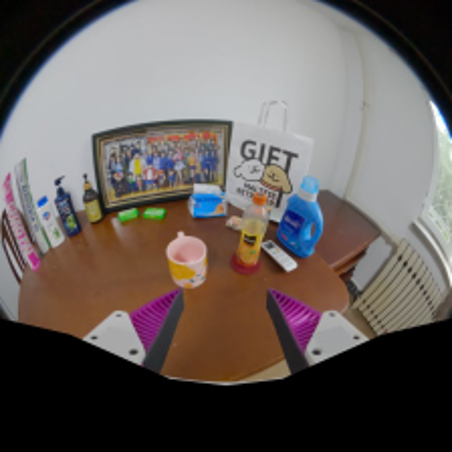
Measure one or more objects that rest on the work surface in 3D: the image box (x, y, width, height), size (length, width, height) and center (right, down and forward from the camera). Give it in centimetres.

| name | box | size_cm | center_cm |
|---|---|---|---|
| pink mug | [165, 232, 43, 57] | [10.4, 9.9, 9.9] | [-9.5, 9.4, 42.7] |

